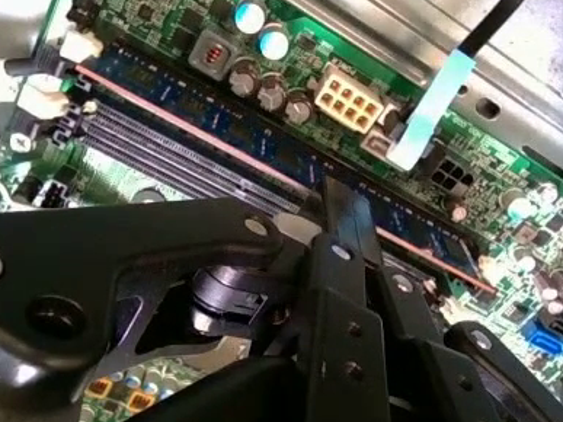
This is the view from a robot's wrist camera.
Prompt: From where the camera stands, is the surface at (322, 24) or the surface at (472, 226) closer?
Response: surface at (322, 24)

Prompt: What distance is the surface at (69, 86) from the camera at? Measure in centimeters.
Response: 16.6

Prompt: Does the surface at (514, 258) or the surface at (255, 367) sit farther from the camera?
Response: surface at (514, 258)

